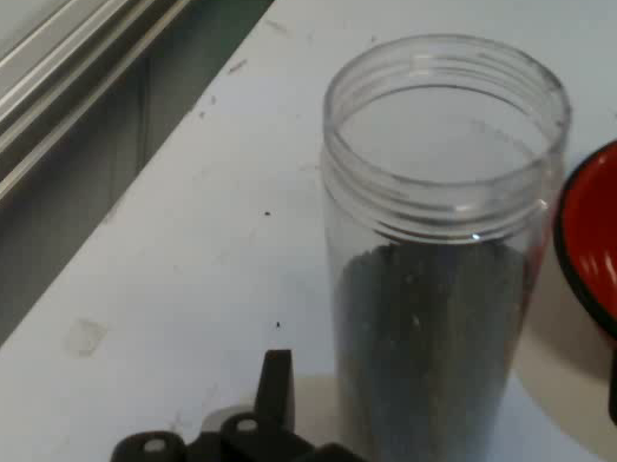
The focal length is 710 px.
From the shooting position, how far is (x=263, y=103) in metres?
0.479

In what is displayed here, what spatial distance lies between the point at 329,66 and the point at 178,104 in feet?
1.270

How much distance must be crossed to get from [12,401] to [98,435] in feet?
0.160

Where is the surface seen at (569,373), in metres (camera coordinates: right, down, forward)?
(0.119, 0.065, 0.325)

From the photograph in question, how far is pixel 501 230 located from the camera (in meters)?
0.175

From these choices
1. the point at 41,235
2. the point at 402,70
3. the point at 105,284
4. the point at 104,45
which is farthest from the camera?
the point at 41,235

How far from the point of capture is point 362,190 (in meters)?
0.176

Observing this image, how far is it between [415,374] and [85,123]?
45.6 cm

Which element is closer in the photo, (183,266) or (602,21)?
(183,266)

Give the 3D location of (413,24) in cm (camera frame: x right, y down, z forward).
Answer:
(7.7, -15.2, 52.8)

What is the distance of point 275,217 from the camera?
407mm

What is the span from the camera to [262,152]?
446 millimetres

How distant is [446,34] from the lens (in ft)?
1.691

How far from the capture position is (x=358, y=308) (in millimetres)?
208

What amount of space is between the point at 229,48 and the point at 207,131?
1.645ft

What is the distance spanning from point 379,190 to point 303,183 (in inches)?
9.97

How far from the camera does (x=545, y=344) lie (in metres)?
0.336

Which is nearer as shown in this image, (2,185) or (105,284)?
(105,284)

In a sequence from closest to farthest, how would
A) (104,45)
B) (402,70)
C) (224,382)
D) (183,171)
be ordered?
1. (402,70)
2. (224,382)
3. (183,171)
4. (104,45)

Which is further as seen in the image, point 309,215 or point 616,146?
point 309,215

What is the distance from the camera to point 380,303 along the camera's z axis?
199mm

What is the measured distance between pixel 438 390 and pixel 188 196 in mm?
241

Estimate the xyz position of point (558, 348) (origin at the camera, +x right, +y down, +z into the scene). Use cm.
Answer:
(11.7, 5.5, 33.4)
